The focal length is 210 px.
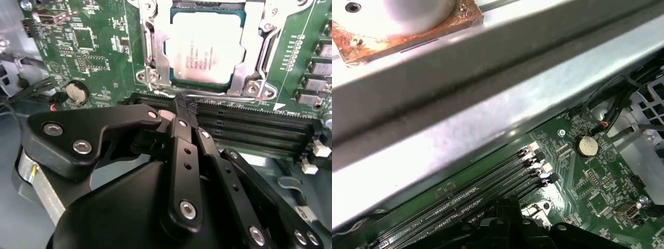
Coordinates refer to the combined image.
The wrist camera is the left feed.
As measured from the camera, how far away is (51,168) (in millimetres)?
69

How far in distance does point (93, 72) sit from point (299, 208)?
190mm

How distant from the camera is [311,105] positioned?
137mm

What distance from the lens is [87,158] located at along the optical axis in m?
0.07

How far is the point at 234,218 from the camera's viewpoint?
0.07 metres

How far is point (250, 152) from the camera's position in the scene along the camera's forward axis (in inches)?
7.01

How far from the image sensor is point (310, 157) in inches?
5.76

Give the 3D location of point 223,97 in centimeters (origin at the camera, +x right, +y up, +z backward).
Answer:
(4.3, 1.9, -15.2)

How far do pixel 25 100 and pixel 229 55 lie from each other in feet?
0.79

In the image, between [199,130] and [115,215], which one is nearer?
[115,215]

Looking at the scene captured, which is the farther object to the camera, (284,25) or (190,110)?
(190,110)

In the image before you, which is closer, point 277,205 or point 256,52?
point 277,205

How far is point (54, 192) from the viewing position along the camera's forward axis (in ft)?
0.21

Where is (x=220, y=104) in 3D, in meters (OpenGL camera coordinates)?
(0.042, 0.014, -0.157)

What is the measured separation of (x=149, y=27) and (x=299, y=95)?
0.10 m

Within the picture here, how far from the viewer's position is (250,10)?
108 millimetres

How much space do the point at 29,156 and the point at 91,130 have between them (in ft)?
0.07

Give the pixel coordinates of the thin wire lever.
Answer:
[218, 97]
